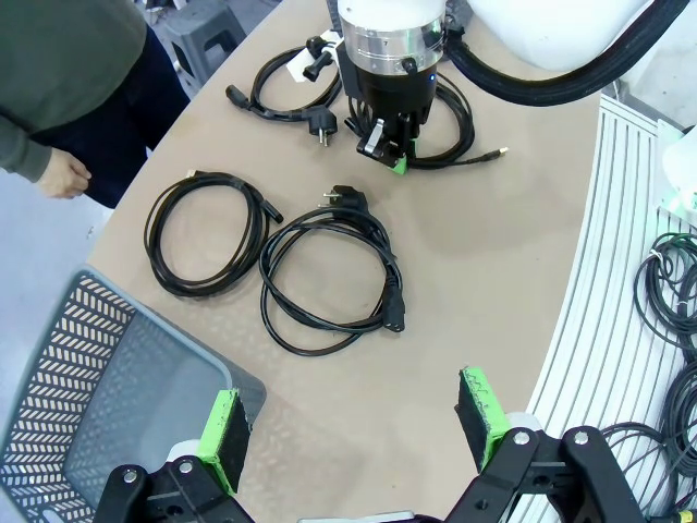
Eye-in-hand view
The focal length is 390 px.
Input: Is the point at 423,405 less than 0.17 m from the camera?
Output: no
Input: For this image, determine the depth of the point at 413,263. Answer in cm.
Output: 44.5 cm
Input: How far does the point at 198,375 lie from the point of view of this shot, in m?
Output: 0.409 m
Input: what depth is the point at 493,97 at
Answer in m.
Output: 0.531 m
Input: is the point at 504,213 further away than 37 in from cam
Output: no
